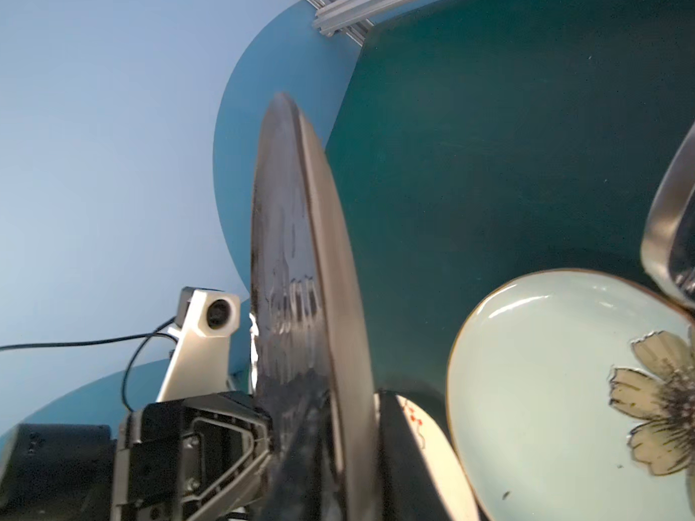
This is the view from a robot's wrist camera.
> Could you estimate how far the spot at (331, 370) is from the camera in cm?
8.3 centimeters
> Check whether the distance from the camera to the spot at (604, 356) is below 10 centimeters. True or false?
false
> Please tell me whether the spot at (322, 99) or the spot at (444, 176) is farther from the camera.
the spot at (322, 99)
